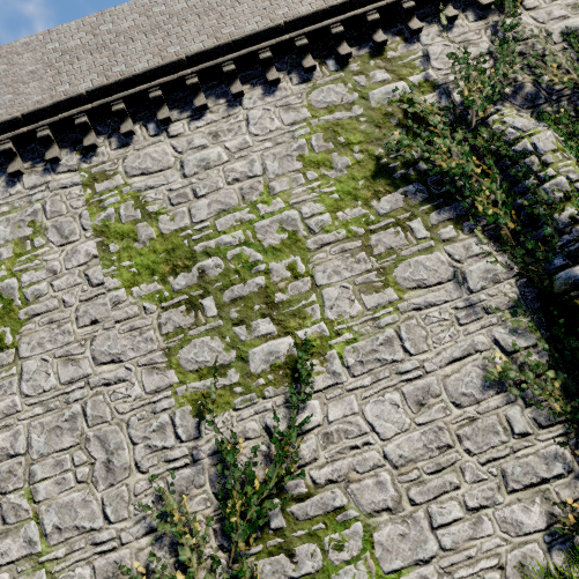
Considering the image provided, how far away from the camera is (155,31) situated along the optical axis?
30.2 feet

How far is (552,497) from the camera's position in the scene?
7.32 meters

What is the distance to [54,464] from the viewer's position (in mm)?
7609

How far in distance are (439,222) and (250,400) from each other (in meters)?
5.71

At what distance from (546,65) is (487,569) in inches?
424

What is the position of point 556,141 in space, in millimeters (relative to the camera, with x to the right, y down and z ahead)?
(5882, -3297, 8239)

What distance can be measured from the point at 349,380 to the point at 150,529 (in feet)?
15.7

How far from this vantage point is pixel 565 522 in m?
7.05

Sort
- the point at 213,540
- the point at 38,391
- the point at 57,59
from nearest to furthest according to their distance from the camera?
the point at 213,540 < the point at 38,391 < the point at 57,59

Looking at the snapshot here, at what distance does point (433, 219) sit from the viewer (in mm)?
8465

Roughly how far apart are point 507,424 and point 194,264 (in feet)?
23.6

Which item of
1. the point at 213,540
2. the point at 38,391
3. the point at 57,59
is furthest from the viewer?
the point at 57,59

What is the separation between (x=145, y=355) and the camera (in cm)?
800

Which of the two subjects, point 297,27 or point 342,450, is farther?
point 297,27

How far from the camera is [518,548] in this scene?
23.5 ft

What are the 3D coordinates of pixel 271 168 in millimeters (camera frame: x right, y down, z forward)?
(-465, -2990, 8839)

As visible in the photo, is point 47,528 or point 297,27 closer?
point 47,528

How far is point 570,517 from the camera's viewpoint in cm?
711

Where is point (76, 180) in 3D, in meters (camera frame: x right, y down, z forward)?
(-5.38, -2.76, 8.91)

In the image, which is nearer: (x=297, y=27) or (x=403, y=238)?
(x=403, y=238)

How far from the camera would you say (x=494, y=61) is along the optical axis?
30.4 feet

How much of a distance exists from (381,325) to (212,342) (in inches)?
144

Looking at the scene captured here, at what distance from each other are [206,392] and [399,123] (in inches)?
306
